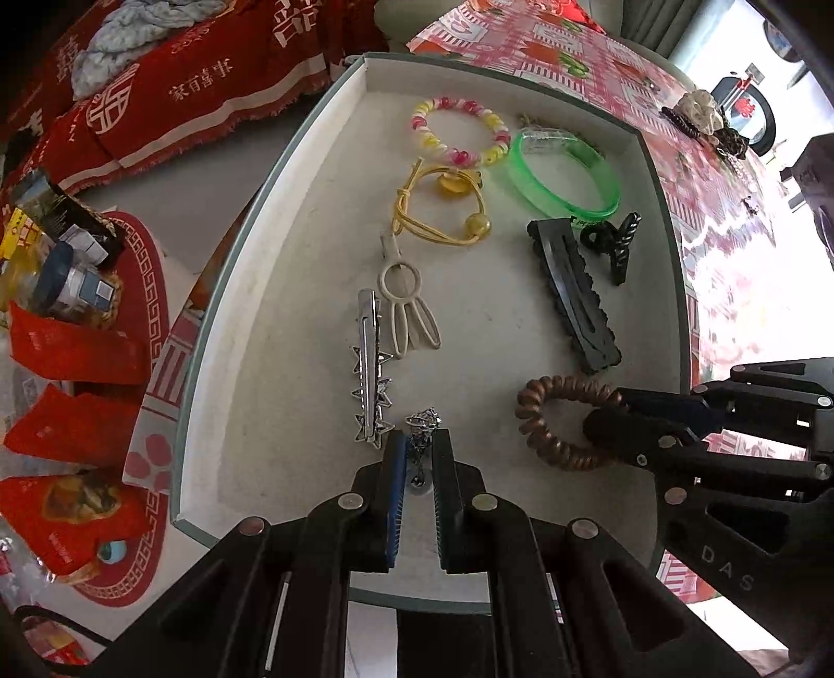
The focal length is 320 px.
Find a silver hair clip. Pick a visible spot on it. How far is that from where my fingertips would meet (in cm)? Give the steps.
Where the fingertips would meet: at (419, 440), depth ≈ 13.1 cm
Silver hair clip: at (371, 394), depth ≈ 13.0 cm
Ahead = object depth − fingertip depth = 13.0 − 13.1 = -0.1 cm
Right of the fingertips ≈ -2.0 cm
Down from the fingertips ≈ -1.9 cm
Total distance = √(ahead² + right² + down²) = √((-0.1)² + (-2.0)² + (-1.9)²) = 2.8 cm
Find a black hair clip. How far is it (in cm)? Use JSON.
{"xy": [600, 239], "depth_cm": 14.8}
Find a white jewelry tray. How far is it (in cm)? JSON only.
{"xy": [267, 424], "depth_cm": 12.8}
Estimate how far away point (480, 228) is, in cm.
14.3
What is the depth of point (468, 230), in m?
0.146
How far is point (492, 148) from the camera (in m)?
0.160
